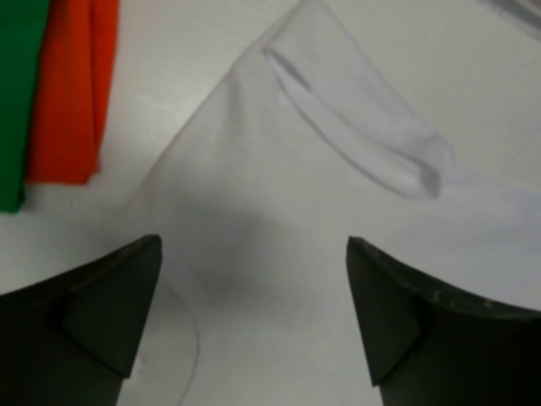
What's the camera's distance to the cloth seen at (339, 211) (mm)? Roughly 246 millimeters
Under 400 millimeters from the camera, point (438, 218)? Yep
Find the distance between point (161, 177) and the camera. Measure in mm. Roughly 216 millimeters
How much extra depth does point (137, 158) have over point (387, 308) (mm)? Roughly 113 millimeters
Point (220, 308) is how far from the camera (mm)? Roughly 236 millimeters
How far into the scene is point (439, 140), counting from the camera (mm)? Roughly 256 millimeters
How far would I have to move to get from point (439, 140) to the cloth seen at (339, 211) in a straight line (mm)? Roughly 98 millimeters
